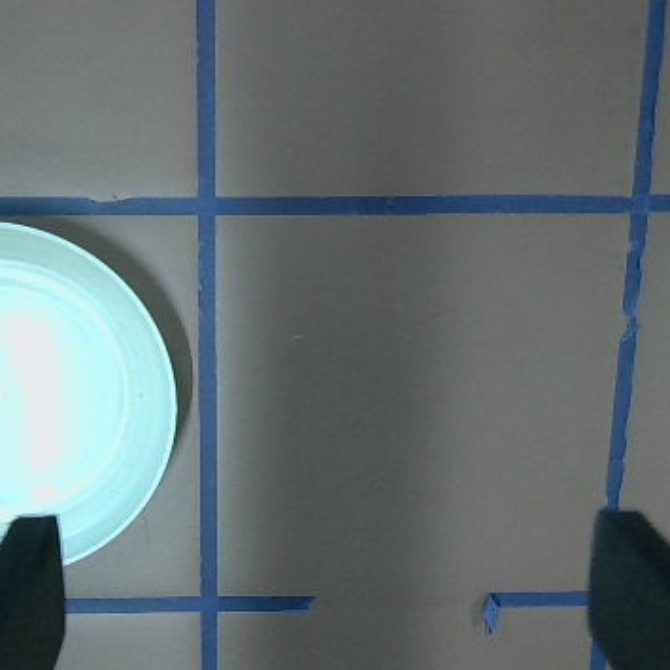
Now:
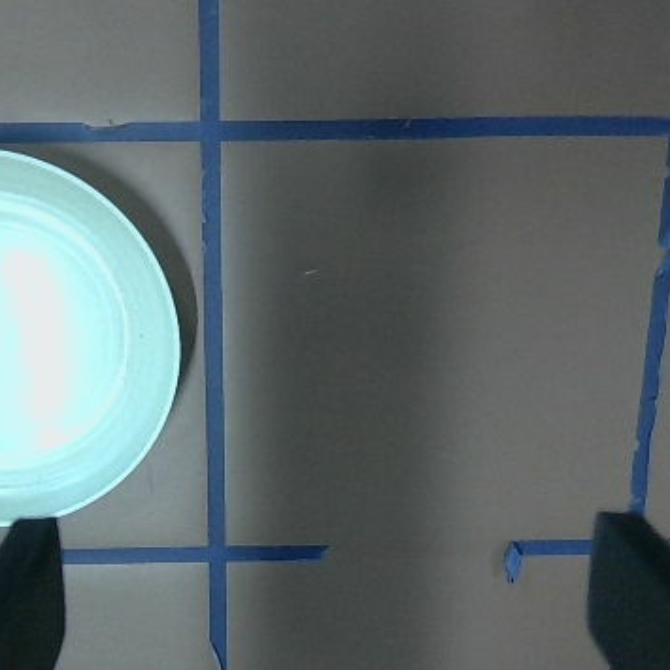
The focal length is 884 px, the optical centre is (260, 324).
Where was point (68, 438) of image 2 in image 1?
[69, 492]
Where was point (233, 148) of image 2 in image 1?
[226, 221]
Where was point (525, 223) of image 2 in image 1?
[499, 292]
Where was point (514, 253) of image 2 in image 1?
[489, 320]
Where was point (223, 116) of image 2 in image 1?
[218, 192]
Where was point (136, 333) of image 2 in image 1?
[135, 392]
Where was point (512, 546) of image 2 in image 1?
[490, 597]
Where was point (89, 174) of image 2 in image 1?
[93, 245]
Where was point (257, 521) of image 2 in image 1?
[247, 572]
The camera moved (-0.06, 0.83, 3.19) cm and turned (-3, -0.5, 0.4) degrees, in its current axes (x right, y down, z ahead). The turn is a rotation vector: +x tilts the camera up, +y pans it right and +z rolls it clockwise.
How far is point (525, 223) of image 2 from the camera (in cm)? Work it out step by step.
In image 1: (499, 292)
Lens distortion: small
With the camera's turn undone = (499, 292) rotated by (3, 0.5, -0.4) degrees = (508, 244)
Parallax in y = 244 - 223 = 21 px
Pixels from centre = 244 - 324 = -80 px
Depth = (focal length * move down - pixels from centre * move ahead) / parallax = (884 * 0.83 - (-80) * 3.19) / 21 = (733.72 - (-255.2)) / 21 = 988.92 / 21 = 47.1 cm
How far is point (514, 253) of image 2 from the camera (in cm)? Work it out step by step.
In image 1: (489, 320)
Lens distortion: small
With the camera's turn undone = (489, 320) rotated by (3, 0.5, -0.4) degrees = (497, 272)
Parallax in y = 272 - 253 = 19 px
Pixels from centre = 272 - 324 = -52 px
Depth = (focal length * move down - pixels from centre * move ahead) / parallax = (884 * 0.83 - (-52) * 3.19) / 19 = (733.72 - (-165.88)) / 19 = 899.6 / 19 = 47.3 cm
